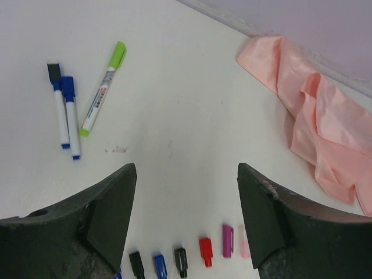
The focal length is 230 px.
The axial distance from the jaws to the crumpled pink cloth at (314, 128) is 16.3 centimeters.
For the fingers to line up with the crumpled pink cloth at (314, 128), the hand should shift 20.5 centimeters right.
